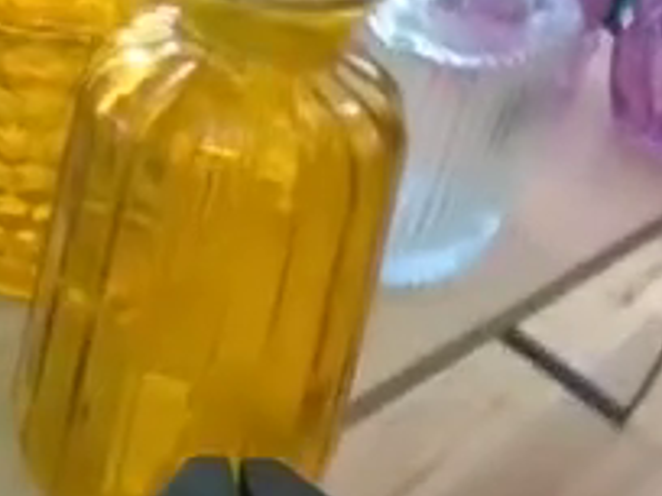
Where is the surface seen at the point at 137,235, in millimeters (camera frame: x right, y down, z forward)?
(-32, -2, 173)

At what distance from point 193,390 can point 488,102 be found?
11.1 centimetres

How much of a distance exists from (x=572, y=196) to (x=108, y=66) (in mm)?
194

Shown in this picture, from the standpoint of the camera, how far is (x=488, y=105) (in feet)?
0.844

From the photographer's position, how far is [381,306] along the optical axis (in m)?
0.274

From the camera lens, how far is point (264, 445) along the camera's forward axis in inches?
7.77

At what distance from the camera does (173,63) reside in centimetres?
17.0

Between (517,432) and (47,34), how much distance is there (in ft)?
1.047

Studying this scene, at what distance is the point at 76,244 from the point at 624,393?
14.66 inches

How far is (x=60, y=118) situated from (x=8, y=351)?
5.6cm

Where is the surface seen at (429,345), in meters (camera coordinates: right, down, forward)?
(0.023, 0.024, 0.267)

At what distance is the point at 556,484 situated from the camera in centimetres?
44.6

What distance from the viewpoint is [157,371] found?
0.598 ft

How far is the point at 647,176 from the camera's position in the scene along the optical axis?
1.170 ft

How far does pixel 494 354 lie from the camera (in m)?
0.504

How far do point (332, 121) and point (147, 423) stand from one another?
63 millimetres

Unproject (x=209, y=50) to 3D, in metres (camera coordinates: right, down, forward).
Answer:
(-0.020, -0.032, 0.170)

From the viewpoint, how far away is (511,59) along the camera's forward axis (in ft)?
0.831
